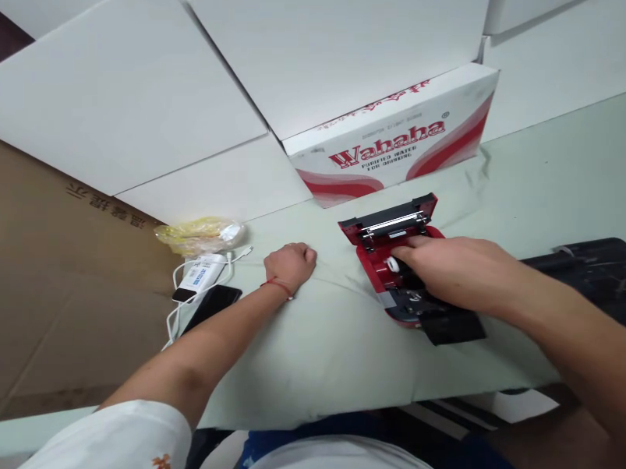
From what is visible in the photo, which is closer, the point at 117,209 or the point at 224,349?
the point at 224,349

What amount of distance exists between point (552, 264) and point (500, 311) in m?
0.22

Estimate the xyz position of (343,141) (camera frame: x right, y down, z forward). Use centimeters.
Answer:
(4.9, -19.9, 40.8)

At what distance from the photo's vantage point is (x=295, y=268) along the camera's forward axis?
17.10 inches

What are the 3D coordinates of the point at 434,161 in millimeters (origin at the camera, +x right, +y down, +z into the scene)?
(238, -190, 499)

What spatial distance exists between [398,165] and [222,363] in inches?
19.73

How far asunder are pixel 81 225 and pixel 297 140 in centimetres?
41.4

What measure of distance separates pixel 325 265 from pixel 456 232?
0.757 feet

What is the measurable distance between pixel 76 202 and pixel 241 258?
31.2 centimetres

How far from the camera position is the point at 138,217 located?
0.52m

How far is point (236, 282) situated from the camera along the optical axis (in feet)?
1.66

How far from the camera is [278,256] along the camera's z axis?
448 mm

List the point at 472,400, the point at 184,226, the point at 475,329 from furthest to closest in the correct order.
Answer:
1. the point at 472,400
2. the point at 184,226
3. the point at 475,329

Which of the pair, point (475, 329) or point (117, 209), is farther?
point (117, 209)

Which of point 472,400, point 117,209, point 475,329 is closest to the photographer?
point 475,329

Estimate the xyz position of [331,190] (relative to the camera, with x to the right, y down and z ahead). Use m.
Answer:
(0.037, -0.116, 0.505)

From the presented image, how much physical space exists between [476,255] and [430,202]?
11.7 cm

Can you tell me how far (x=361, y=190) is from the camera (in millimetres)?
527

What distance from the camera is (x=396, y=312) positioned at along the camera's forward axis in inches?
11.05

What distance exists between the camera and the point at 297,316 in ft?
1.34

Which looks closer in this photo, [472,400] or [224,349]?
[224,349]

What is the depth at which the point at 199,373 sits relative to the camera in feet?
0.81

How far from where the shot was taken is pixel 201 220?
0.55 metres
